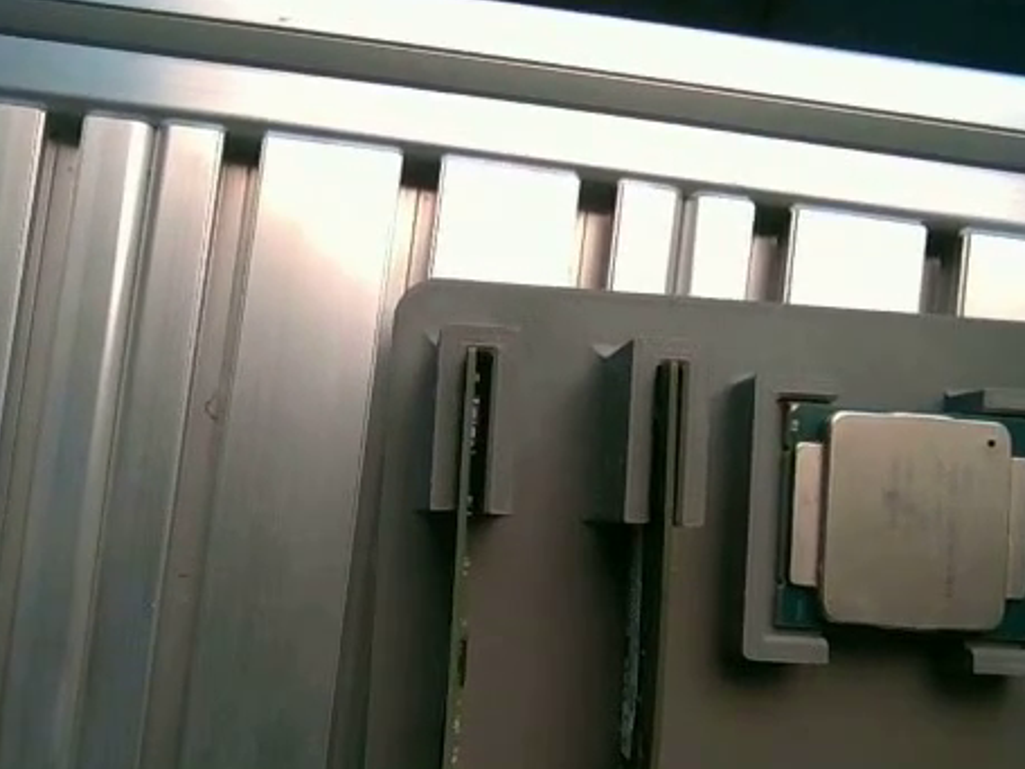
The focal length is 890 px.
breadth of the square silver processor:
38 millimeters
